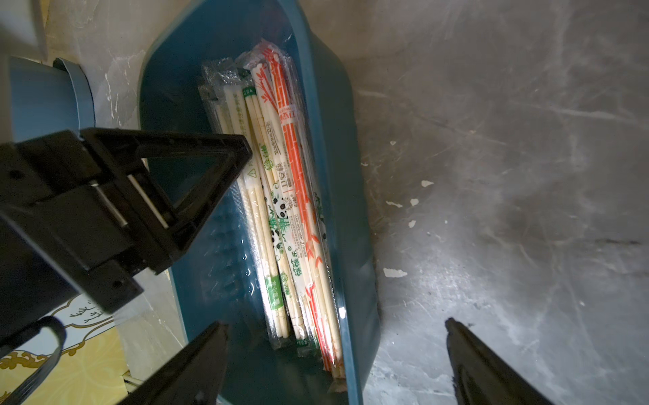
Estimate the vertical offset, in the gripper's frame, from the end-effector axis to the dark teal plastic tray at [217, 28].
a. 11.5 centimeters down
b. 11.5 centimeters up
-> b. 11.5 centimeters up
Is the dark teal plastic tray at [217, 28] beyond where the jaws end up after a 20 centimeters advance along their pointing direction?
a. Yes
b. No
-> b. No
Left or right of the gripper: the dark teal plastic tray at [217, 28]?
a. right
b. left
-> b. left
